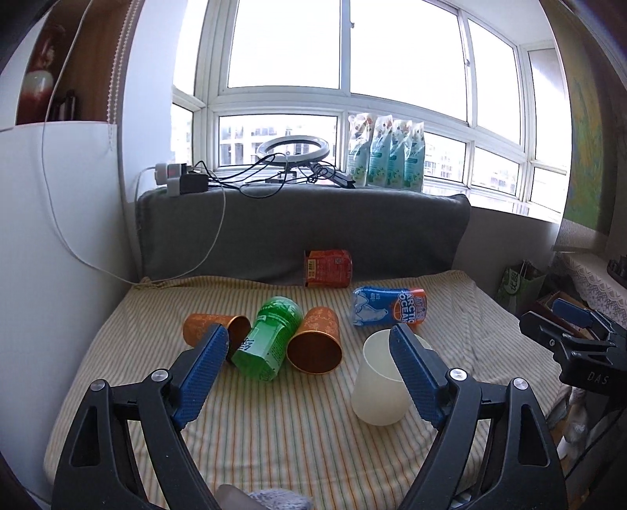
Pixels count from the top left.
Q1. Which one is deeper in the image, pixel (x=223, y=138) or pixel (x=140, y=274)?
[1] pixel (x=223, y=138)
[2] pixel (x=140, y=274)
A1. 1

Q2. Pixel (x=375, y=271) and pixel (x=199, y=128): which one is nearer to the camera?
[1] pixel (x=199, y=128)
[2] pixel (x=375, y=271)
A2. 2

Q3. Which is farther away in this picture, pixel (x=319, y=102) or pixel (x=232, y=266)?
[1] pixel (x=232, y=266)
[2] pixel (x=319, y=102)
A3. 2

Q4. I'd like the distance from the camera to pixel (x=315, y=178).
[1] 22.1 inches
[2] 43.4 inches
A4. 1

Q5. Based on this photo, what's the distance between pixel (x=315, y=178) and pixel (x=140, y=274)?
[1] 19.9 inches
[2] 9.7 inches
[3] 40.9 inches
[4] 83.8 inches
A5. 1

